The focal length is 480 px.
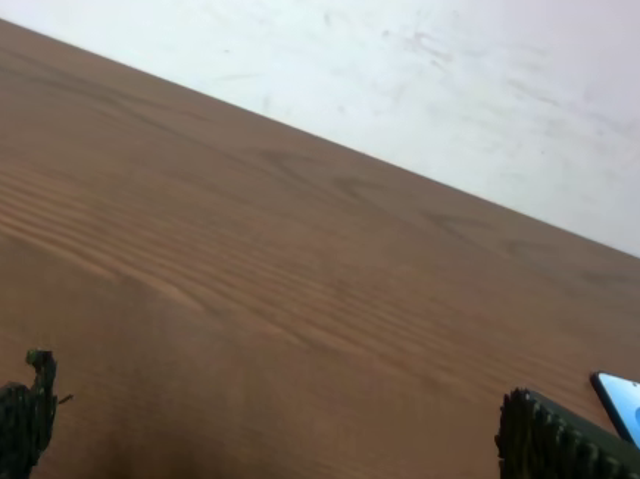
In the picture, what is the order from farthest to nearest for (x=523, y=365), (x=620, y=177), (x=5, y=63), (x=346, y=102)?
(x=620, y=177), (x=346, y=102), (x=5, y=63), (x=523, y=365)

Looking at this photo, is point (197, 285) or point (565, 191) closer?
point (197, 285)

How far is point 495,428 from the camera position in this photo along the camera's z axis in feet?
1.090

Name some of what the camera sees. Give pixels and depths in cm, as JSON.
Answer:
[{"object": "pale wall", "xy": [464, 81], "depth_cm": 55.8}]

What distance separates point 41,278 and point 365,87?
41.6 cm

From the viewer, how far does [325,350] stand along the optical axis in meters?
0.327

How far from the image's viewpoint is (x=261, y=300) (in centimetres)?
34.2

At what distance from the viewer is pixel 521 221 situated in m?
0.626

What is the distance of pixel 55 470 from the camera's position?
204 mm

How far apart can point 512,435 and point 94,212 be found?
1.081 ft

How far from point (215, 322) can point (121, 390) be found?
0.078 m

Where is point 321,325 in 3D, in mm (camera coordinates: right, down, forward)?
(0, 62, 345)

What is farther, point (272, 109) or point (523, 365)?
point (272, 109)

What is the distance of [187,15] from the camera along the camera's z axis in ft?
1.744

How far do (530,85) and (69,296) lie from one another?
52.1 centimetres

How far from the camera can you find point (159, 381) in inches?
10.24

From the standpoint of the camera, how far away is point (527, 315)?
1.510ft

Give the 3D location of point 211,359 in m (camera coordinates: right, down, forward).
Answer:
(-0.067, 0.073, 0.285)
